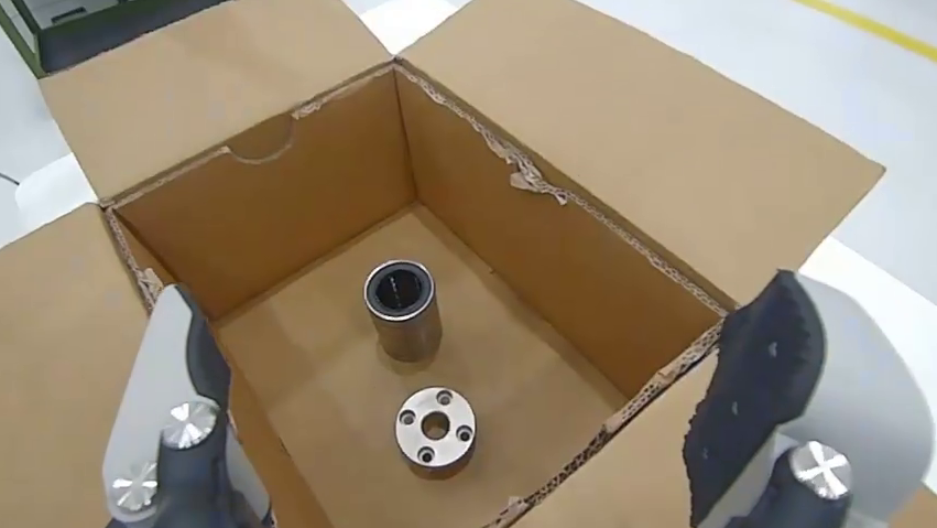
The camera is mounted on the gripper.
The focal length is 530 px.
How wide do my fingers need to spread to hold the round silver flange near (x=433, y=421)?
The width across the round silver flange near (x=433, y=421) works out to 2.2 inches.
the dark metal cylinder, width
The dark metal cylinder has a width of 1.8 inches.
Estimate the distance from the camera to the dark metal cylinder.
The range from the camera to the dark metal cylinder is 15.7 inches.
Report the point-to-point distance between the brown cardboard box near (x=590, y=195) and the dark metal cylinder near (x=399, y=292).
A straight line from the brown cardboard box near (x=590, y=195) to the dark metal cylinder near (x=399, y=292) would be 6.6 inches long.
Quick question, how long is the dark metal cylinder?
Measured end to end, the dark metal cylinder is approximately 3.1 inches.
